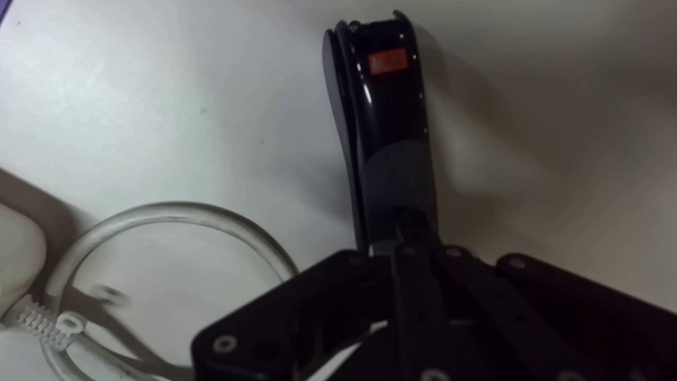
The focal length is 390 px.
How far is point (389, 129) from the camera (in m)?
0.16
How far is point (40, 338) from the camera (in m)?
0.19
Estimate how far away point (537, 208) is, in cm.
23.6
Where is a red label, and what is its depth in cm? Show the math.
Position in the image: (389, 62)
Edge pixels: (369, 65), (407, 57)
Apparent size = sqrt((407 - 369)^2 + (65 - 57)^2) = 39 px
Physical size ≈ 1.6 cm
Distance from the camera = focal length * physical size / apparent size = 390 * 1.6 / 39 = 16.0 cm
